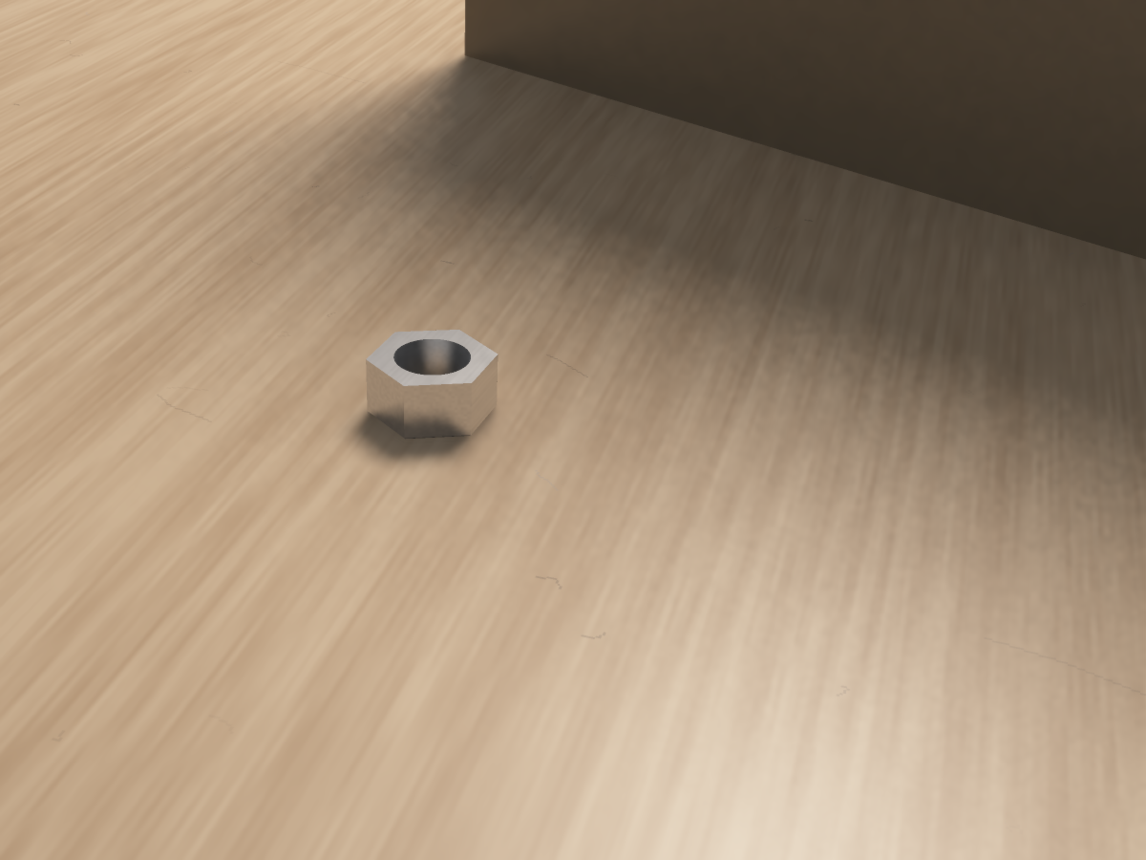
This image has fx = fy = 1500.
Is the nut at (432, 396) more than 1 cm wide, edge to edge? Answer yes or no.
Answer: yes
